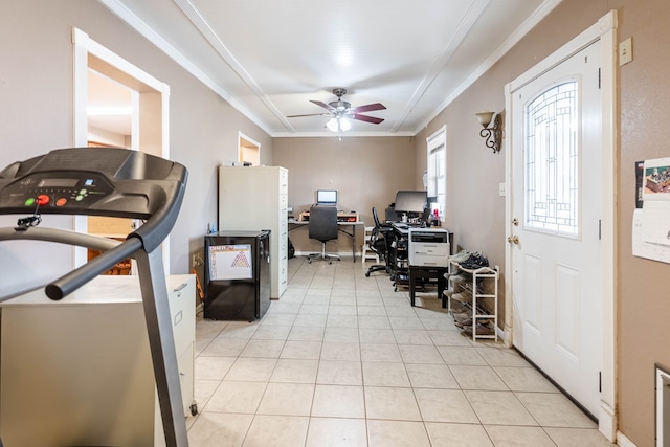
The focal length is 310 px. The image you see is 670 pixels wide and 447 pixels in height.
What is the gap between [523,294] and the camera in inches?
95.7

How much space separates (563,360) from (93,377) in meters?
2.57

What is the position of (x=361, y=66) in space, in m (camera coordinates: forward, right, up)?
(3.25, 0.28, 1.64)

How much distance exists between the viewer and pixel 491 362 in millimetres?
2371

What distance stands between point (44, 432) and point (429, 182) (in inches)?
203

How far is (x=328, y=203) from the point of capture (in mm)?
6562

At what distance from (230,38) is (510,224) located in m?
2.84

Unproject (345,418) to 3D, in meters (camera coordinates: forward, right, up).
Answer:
(1.75, 0.06, -1.10)

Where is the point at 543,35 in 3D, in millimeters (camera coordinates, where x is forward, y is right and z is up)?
(2178, 1459, 1317)

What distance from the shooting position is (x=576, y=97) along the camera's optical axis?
1.88 meters

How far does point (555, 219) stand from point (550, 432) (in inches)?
49.8

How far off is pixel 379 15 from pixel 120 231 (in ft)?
11.9

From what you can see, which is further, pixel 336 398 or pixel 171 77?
pixel 171 77

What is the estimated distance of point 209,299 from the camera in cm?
318

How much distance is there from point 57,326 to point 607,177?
2.67 metres

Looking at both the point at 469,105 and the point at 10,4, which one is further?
the point at 469,105

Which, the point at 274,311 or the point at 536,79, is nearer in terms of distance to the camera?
the point at 536,79

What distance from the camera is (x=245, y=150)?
220 inches

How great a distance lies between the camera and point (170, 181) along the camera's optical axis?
2.82 ft

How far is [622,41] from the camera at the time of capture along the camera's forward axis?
5.04 ft

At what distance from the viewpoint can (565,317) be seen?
1974mm

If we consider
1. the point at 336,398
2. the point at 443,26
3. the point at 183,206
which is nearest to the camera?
the point at 336,398

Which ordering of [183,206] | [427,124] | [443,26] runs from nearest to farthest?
[443,26]
[183,206]
[427,124]
